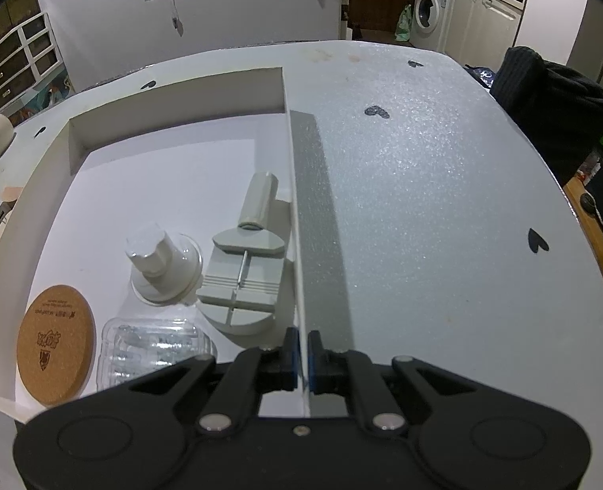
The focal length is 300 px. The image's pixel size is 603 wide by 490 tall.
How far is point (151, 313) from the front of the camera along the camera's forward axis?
0.175m

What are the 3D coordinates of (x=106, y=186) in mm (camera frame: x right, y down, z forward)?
(-195, -62, 246)

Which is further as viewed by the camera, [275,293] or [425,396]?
[275,293]

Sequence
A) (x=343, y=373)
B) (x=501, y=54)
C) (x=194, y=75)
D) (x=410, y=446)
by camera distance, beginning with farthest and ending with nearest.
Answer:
(x=501, y=54), (x=194, y=75), (x=343, y=373), (x=410, y=446)

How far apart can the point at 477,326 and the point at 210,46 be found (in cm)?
115.8

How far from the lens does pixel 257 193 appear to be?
194mm

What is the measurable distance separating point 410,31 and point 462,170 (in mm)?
3006

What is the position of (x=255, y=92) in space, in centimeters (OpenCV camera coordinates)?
(-4.8, -16.0, 27.6)

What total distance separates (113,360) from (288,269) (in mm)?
131

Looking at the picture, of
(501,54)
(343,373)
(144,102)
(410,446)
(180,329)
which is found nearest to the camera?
(410,446)

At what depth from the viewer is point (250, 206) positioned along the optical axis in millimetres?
188

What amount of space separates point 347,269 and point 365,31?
10.504 feet

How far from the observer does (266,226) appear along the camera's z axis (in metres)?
0.185

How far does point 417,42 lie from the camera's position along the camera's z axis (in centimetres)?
217.9

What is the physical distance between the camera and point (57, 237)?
216 mm

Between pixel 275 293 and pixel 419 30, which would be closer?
pixel 275 293

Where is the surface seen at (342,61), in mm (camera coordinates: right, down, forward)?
(59, -273, 373)

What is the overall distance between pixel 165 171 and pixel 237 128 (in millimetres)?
83

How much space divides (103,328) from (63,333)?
37 millimetres

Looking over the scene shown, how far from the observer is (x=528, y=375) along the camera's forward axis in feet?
0.464

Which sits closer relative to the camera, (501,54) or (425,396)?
(425,396)

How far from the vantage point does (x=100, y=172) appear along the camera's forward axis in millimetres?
260

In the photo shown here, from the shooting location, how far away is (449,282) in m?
0.183
